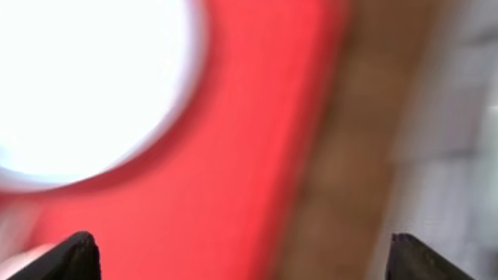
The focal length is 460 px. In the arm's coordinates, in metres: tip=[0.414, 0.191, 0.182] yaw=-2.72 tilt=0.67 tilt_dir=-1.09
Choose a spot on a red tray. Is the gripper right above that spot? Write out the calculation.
Red tray: pixel (183, 213)
Spot straight below the gripper: (257, 217)
Offset right in the picture ≈ -0.045 m
Offset up in the picture ≈ 0.002 m
Picture right, in the arm's axes = (cos(yaw), sin(yaw)) = (cos(-2.72), sin(-2.72)) = (-0.912, -0.409)
Picture up, in the arm's axes = (-sin(yaw), cos(yaw)) = (0.409, -0.912)
Move = offset right · picture right + offset up · picture up = -0.045 · (-0.912, -0.409) + 0.002 · (0.409, -0.912) = (0.042, 0.017) m
New position = tip + move = (0.414, 0.191) + (0.042, 0.017) = (0.456, 0.208) m
Distance to move = √(0.042² + 0.017²) = 0.045 m
Lined up (within 0.02 m)? 0.045 ≥ 0.02, so no
